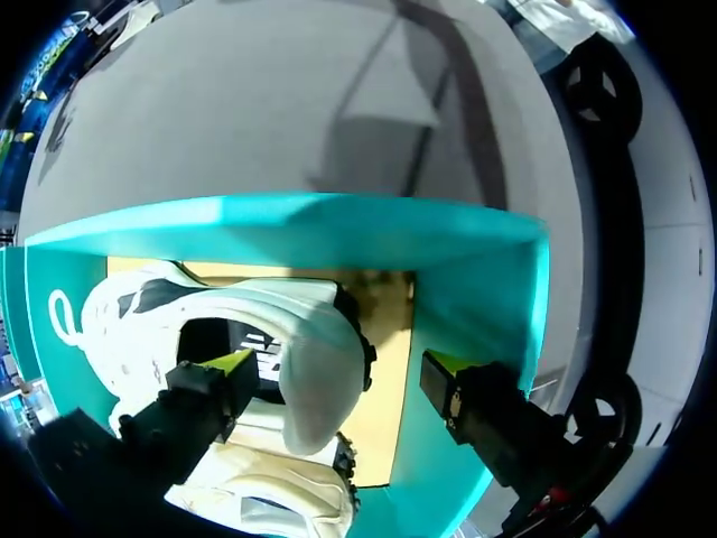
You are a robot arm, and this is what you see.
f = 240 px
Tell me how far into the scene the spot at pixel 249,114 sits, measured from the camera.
about 19.0 cm
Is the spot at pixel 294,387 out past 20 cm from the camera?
no
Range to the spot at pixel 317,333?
about 9.7 cm
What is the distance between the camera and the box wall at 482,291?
about 9.6 cm
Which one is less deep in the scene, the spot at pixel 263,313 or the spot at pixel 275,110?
the spot at pixel 263,313
